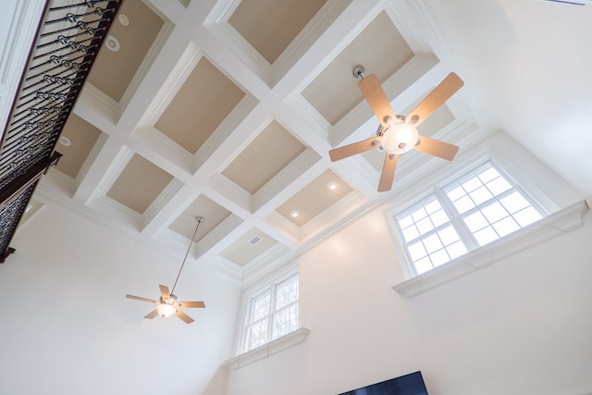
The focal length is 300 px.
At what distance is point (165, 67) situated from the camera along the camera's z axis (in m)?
3.56

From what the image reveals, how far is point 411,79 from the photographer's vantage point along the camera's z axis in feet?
12.3

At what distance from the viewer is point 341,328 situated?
4.29 metres

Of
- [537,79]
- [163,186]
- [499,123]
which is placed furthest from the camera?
[163,186]

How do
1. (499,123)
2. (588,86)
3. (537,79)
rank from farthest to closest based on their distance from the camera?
(499,123) > (537,79) > (588,86)

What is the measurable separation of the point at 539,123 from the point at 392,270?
7.89 feet

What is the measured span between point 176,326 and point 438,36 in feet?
19.6

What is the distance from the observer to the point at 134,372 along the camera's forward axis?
181 inches

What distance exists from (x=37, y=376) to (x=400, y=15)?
20.8 ft

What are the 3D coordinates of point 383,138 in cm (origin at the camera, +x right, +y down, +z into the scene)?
(79, -53, 267)

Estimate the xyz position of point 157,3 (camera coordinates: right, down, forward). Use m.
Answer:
(-1.44, -2.02, 3.09)

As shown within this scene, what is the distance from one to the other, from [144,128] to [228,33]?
76.3 inches

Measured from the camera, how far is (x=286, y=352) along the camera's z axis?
480 cm

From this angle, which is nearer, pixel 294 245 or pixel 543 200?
pixel 543 200

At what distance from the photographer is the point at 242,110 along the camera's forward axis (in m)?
4.12

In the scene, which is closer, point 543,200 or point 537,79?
point 537,79

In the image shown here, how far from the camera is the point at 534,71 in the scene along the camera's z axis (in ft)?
8.73

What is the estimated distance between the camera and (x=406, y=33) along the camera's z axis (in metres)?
3.54

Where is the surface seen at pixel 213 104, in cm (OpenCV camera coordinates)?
(-117, -131, 421)

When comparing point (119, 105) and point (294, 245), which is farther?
point (294, 245)

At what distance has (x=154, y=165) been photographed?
499 cm

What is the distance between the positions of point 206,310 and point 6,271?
124 inches

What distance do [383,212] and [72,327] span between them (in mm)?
5047
